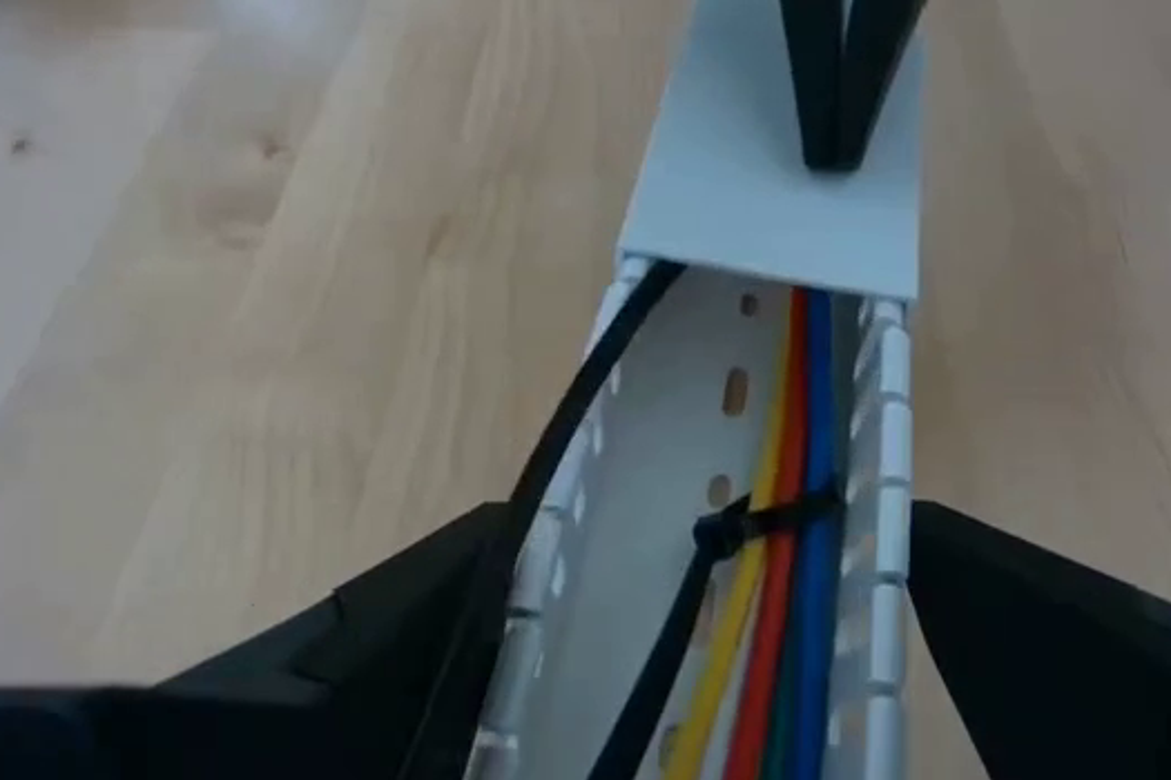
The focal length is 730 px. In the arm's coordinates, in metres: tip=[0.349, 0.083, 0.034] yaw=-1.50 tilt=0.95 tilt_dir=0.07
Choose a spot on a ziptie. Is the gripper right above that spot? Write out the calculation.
Ziptie: at (766, 527)
Where the gripper would land: (707, 600)
Error right in the image: about 0.011 m
Error up in the image: about 0.011 m
Image right, in the arm's axes = (cos(yaw), sin(yaw)) = (cos(-1.50), sin(-1.50)) = (0.071, -0.997)
Image up, in the arm's axes = (-sin(yaw), cos(yaw)) = (0.997, 0.071)
Move = error right * image right + error up * image up = 0.011 * (0.071, -0.997) + 0.011 * (0.997, 0.071) = (0.012, -0.010) m
Target = tip + move = (0.349, 0.083) + (0.012, -0.010) = (0.361, 0.073) m
Length of the move = sqrt(0.012^2 + (-0.010)^2) = 0.016 m
Lined up (within 0.02 m)? 0.016 < 0.02, so yes
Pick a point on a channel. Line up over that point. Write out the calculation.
Channel: at (703, 426)
Where the gripper would land: (707, 600)
Error right in the image: about 0.001 m
Error up in the image: about 0.037 m
Image right, in the arm's axes = (cos(yaw), sin(yaw)) = (cos(-1.50), sin(-1.50)) = (0.071, -0.997)
Image up, in the arm's axes = (-sin(yaw), cos(yaw)) = (0.997, 0.071)
Move = error right * image right + error up * image up = 0.001 * (0.071, -0.997) + 0.037 * (0.997, 0.071) = (0.037, 0.002) m
Target = tip + move = (0.349, 0.083) + (0.037, 0.002) = (0.386, 0.085) m
Length of the move = sqrt(0.037^2 + 0.002^2) = 0.037 m
Lined up before the move (within 0.02 m)? 0.037 >= 0.02, so no
